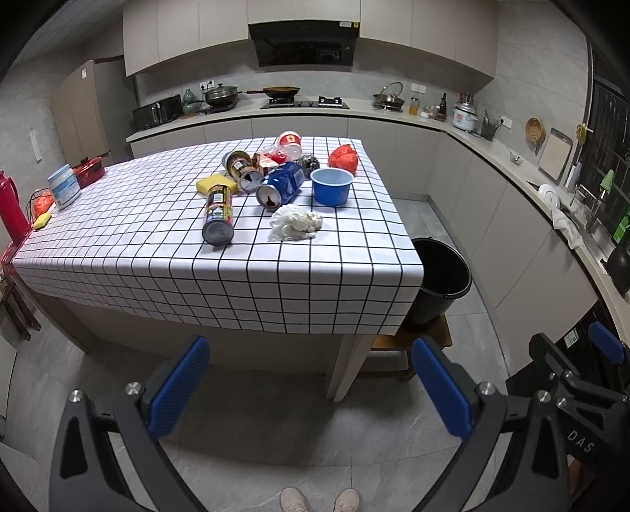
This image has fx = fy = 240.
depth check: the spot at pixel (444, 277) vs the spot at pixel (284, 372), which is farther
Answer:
The spot at pixel (284, 372), by depth.
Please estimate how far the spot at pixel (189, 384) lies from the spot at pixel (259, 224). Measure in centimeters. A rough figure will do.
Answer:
Roughly 35 cm.
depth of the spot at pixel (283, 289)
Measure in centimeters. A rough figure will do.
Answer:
Approximately 36 cm.
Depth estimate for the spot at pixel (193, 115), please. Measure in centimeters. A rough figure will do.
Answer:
Roughly 176 cm from the viewpoint.
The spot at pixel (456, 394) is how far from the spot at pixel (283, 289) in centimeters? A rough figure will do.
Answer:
Close to 31 cm.
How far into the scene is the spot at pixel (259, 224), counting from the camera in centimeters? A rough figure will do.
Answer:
It's roughly 41 cm from the lens.
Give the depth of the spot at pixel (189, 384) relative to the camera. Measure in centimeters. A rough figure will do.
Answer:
Looks like 9 cm.
